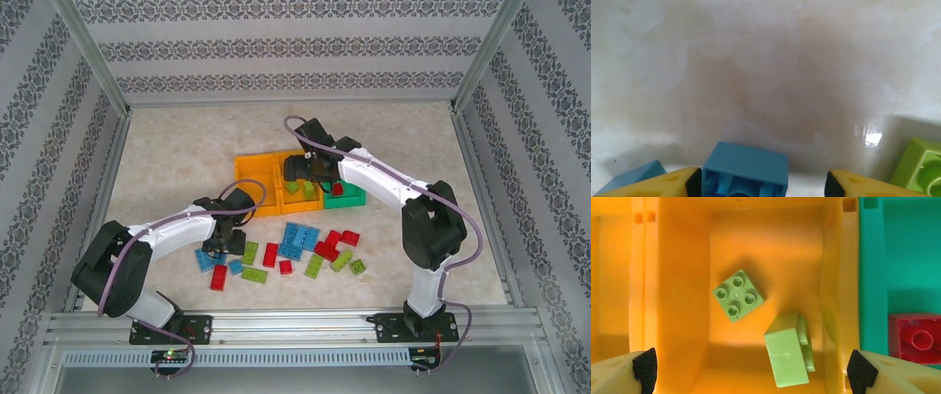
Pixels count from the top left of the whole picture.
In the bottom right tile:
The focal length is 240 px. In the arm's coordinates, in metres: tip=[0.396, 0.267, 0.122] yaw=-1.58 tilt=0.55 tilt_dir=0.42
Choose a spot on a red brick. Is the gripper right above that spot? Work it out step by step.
Red brick: pixel (915, 338)
Going straight down, the gripper lands at: (769, 338)
Offset right in the image ≈ 0.093 m
Offset up in the image ≈ -0.005 m
Image right, in the arm's axes = (cos(yaw), sin(yaw)) = (cos(-1.58), sin(-1.58)) = (-0.009, -1.000)
Image up, in the arm's axes = (-sin(yaw), cos(yaw)) = (1.000, -0.009)
Move = offset right × image right + offset up × image up = 0.093 × (-0.009, -1.000) + (-0.005) × (1.000, -0.009) = (-0.006, -0.093) m
New position = tip + move = (0.396, 0.267) + (-0.006, -0.093) = (0.390, 0.174) m
Distance to move = √((-0.006)² + (-0.093)²) = 0.093 m
Lined up (within 0.02 m)? 0.093 ≥ 0.02, so no
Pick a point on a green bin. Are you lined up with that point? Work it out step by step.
Green bin: pixel (911, 218)
Going straight down, the gripper lands at: (769, 338)
Offset right in the image ≈ 0.100 m
Offset up in the image ≈ 0.082 m
Image right, in the arm's axes = (cos(yaw), sin(yaw)) = (cos(-1.58), sin(-1.58)) = (-0.009, -1.000)
Image up, in the arm's axes = (-sin(yaw), cos(yaw)) = (1.000, -0.009)
Move = offset right × image right + offset up × image up = 0.100 × (-0.009, -1.000) + 0.082 × (1.000, -0.009) = (0.081, -0.101) m
New position = tip + move = (0.396, 0.267) + (0.081, -0.101) = (0.477, 0.166) m
Distance to move = √(0.081² + (-0.101)²) = 0.129 m
Lined up (within 0.02 m)? 0.129 ≥ 0.02, so no
